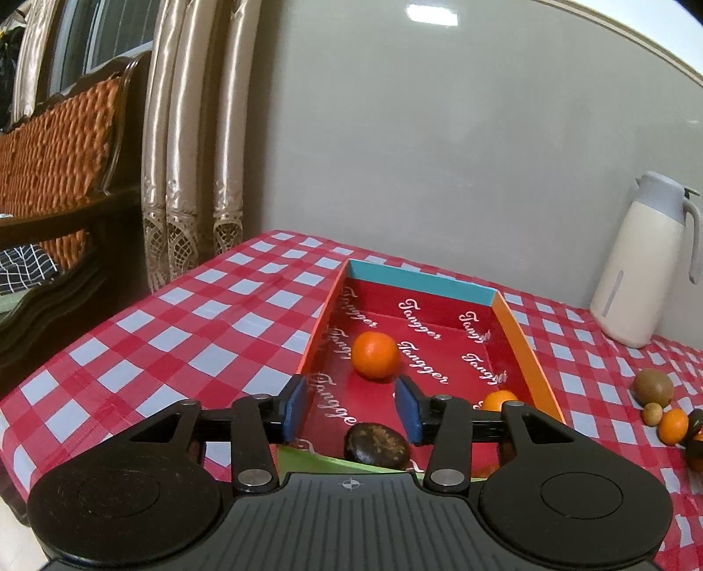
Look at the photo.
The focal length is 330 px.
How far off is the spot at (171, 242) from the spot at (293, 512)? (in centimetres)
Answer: Roughly 57.7 cm in a straight line.
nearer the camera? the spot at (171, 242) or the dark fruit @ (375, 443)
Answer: Closer: the dark fruit @ (375, 443)
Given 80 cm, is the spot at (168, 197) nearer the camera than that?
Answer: yes
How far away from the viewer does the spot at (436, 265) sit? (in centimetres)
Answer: I'd say 55.7 cm.
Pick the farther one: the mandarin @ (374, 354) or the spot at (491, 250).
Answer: The spot at (491, 250), by depth.
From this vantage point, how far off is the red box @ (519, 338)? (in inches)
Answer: Roughly 9.9 in.
